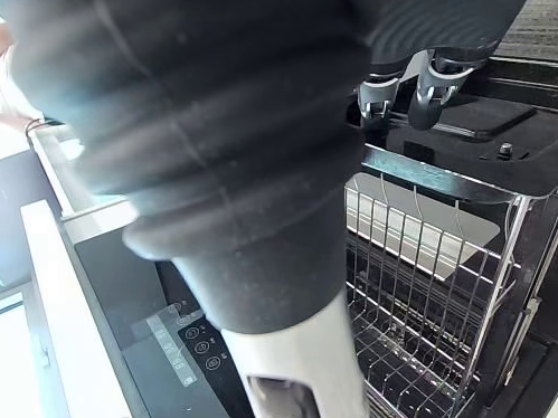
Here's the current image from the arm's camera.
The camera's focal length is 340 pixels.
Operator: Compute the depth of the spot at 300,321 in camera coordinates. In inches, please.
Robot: approx. 2.9 inches
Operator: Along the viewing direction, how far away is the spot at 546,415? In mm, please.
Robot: approx. 338 millimeters
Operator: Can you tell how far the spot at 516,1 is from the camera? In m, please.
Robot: approx. 0.086 meters
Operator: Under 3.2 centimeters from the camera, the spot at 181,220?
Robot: no
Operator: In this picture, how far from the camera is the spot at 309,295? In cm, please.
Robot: approx. 7.2 centimeters
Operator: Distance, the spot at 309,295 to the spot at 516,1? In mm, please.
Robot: approx. 91 millimeters
